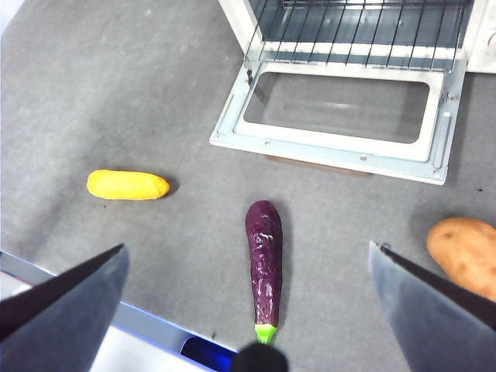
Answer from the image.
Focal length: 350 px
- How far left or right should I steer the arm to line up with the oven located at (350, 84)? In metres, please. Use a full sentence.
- The TCP must translate sideways to align with the oven located at (350, 84), by 0.138 m to the right.
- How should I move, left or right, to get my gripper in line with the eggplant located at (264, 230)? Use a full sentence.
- Measured against the claw, the eggplant located at (264, 230) lies right.
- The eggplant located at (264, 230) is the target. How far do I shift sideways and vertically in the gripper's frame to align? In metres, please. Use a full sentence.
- The in-plane displacement from the gripper axis to the eggplant located at (264, 230) amounts to 0.013 m to the right and 0.128 m down.
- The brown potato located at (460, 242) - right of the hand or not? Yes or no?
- yes
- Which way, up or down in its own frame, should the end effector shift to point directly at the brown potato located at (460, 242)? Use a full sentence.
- In the tool frame, pointing straight at the brown potato located at (460, 242) requires the gripper to move down.
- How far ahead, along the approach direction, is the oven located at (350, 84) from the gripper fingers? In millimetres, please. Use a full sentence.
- The fingertips would draw level with the oven located at (350, 84) after a forward move of 398 mm.
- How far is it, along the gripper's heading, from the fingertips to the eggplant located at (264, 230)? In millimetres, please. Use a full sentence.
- Projected onto the approach axis, the distance from the fingertips to the eggplant located at (264, 230) comes to 252 mm.
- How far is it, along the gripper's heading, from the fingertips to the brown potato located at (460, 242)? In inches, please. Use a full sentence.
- Along the tool axis, the brown potato located at (460, 242) sits beyond the tool tip by 6.9 in.
